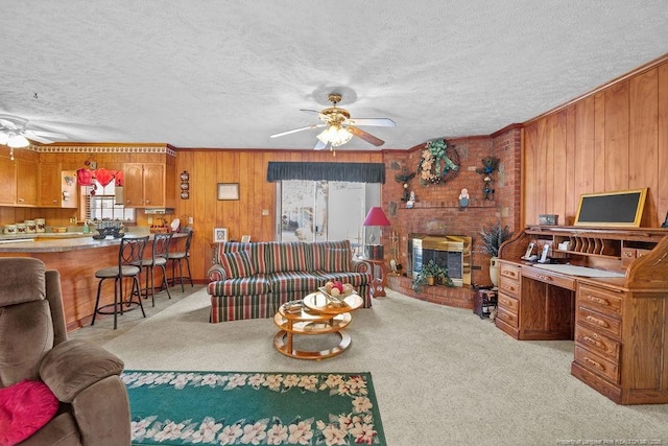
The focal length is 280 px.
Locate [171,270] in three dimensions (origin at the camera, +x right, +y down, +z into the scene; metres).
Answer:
(-2.99, 0.87, 5.22)

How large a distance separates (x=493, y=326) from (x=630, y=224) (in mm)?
1675

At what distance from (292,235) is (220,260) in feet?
6.69

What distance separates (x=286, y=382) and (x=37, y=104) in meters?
4.19

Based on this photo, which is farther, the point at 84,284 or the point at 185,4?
the point at 84,284

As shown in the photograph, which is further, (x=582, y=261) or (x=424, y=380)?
(x=582, y=261)

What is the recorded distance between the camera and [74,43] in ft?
6.97

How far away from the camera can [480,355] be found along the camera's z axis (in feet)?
8.64

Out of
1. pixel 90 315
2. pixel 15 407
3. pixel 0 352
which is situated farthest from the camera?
pixel 90 315

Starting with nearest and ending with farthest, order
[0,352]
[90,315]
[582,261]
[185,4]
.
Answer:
[0,352] → [185,4] → [582,261] → [90,315]

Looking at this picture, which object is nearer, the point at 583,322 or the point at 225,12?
the point at 225,12

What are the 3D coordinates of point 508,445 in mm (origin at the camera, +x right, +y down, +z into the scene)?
(983, 1250, 1592)

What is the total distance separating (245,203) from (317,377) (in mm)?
3955

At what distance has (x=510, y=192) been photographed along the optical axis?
12.9 ft

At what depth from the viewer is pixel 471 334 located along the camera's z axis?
3.12 metres

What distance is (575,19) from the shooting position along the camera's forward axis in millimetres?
1809

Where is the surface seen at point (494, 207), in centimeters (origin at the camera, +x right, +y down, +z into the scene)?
(241, -24, 425)

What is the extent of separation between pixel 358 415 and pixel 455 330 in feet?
6.17

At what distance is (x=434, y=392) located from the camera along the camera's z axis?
2072 mm

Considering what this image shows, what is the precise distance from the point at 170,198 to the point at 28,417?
4745 millimetres

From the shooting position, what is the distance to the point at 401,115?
11.6ft

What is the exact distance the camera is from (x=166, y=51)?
7.28ft

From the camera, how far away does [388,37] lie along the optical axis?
2014mm
